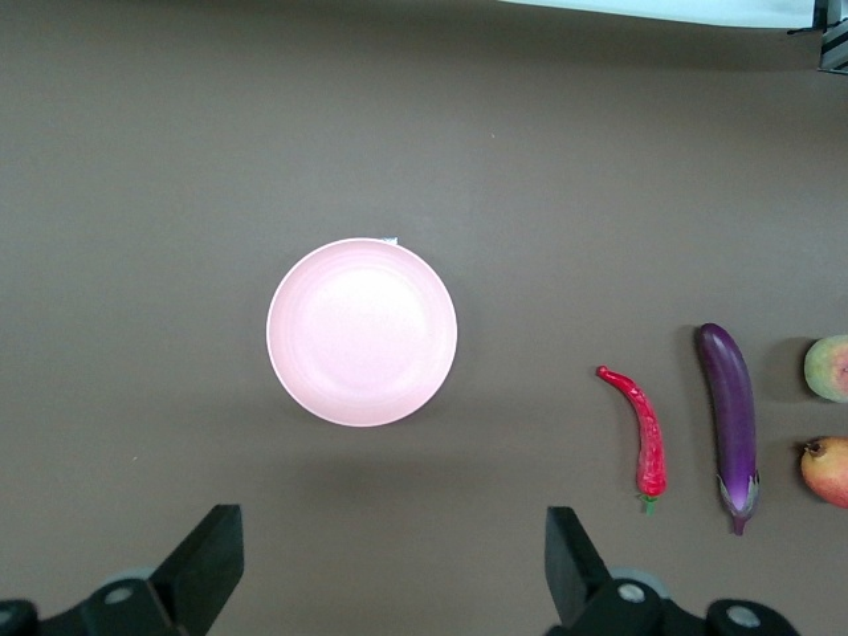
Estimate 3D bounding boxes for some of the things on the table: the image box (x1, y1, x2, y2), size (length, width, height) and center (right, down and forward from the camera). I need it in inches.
1. pink plate: [266, 238, 457, 427], [7.6, 7.6, 0.9], [-2.6, 0.6, 21.8] in
2. purple eggplant: [697, 323, 759, 535], [9.5, 1.9, 1.4], [13.8, 4.9, 22.9] in
3. red chili pepper: [596, 366, 666, 514], [7.1, 1.7, 0.7], [9.7, 5.3, 22.9] in

